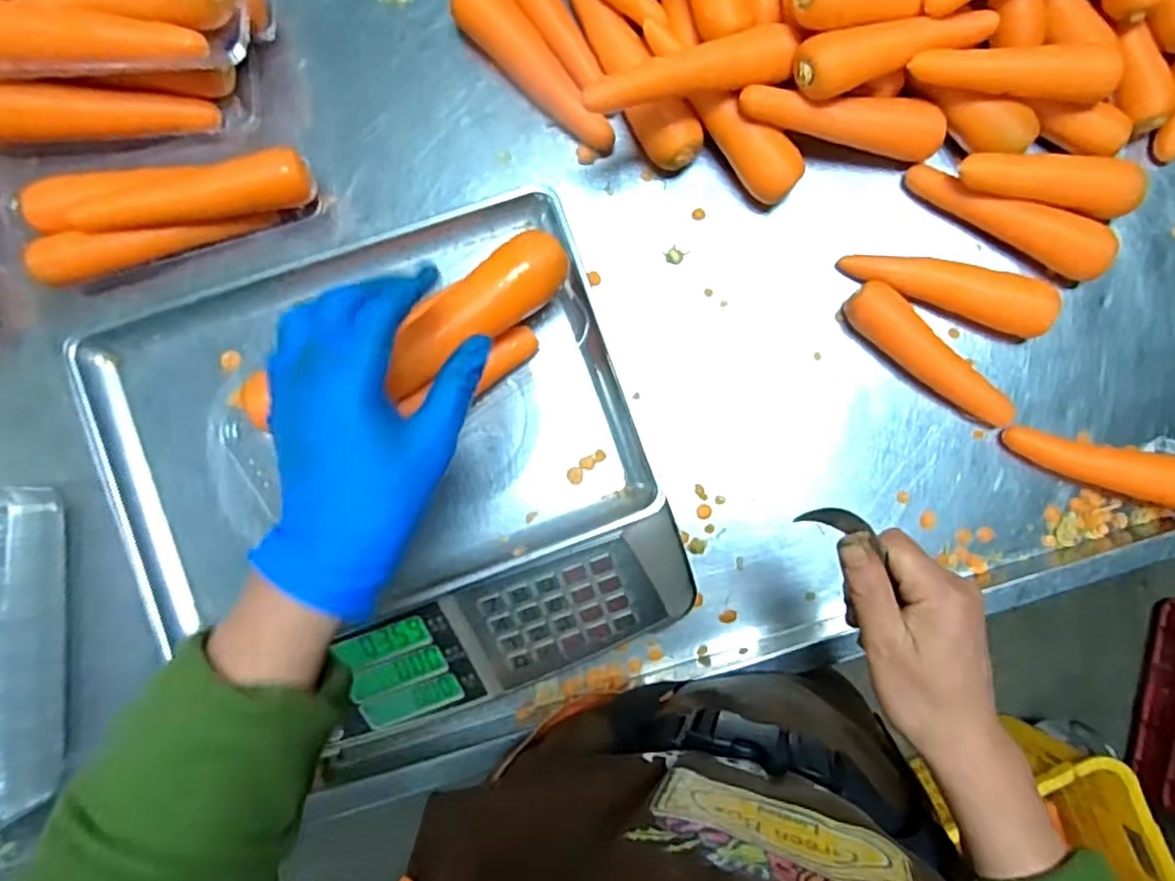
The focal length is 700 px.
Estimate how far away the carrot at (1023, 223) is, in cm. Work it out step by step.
Edges: (904, 185), (1115, 259)
Physical span ≈ 19.8 cm
Span in the image = √((1115 − 904)² + (259 − 185)²) = 224 px
Depth = focal length × physical span ÷ span in the image = 700 × 19.8 ÷ 224 = 61.9 cm
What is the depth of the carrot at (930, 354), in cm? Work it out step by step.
Edges: (853, 294), (1009, 426)
Physical span ≈ 17.8 cm
Span in the image = √((1009 − 853)² + (426 − 294)²) = 204 px
Depth = focal length × physical span ÷ span in the image = 700 × 17.8 ÷ 204 = 61.1 cm
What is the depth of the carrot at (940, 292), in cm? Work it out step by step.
Edges: (836, 266), (1058, 316)
Physical span ≈ 20.0 cm
Span in the image = √((1058 − 836)² + (316 − 266)²) = 228 px
Depth = focal length × physical span ÷ span in the image = 700 × 20.0 ÷ 228 = 61.4 cm
